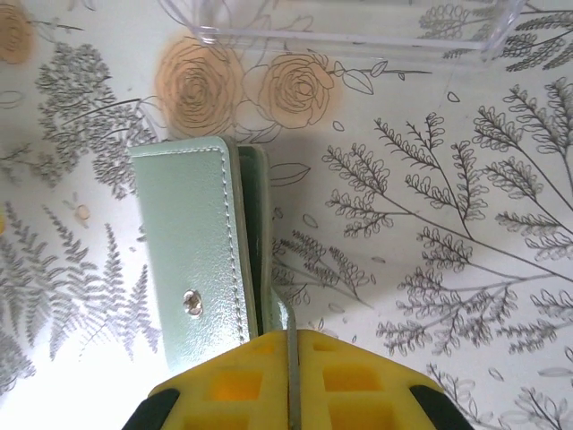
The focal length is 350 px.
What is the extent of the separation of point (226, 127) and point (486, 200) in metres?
0.097

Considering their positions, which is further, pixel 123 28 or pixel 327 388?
pixel 123 28

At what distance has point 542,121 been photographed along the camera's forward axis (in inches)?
4.08

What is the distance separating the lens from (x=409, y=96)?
0.114 m

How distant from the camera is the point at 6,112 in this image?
0.584 feet

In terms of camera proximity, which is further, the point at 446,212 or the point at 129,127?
the point at 129,127

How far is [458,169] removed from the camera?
0.375 feet

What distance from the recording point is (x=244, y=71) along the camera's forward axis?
0.131m

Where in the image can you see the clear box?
(358,34)

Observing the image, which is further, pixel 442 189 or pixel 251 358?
pixel 442 189

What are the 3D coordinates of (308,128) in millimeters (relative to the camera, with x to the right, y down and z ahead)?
(7, -31, 128)

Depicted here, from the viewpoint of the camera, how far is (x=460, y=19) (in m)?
0.104

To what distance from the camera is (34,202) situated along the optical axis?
0.611 feet

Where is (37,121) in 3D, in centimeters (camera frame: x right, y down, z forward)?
(-12.6, -4.7, 17.2)

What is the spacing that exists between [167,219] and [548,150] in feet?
0.402

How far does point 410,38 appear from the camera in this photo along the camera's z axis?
0.360ft

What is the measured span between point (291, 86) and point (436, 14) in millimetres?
51
